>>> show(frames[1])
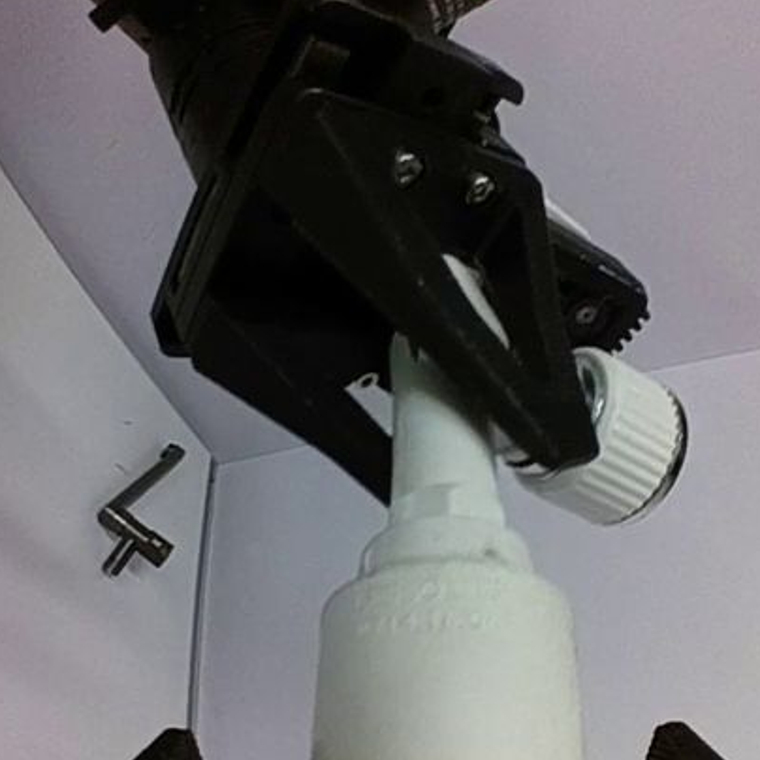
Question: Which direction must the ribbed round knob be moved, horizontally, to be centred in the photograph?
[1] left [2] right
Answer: [1]

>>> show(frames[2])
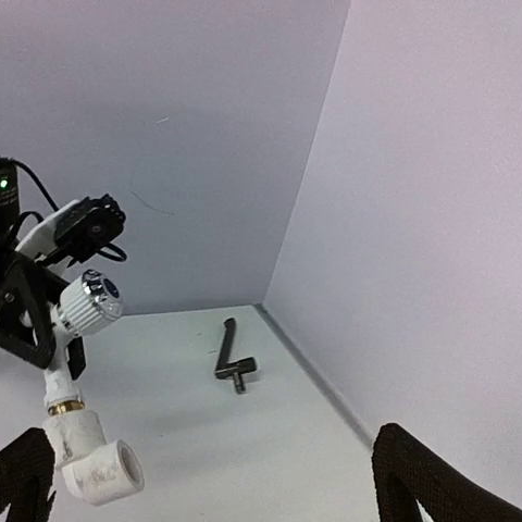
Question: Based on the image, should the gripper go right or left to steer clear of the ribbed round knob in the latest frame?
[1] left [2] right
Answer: [2]

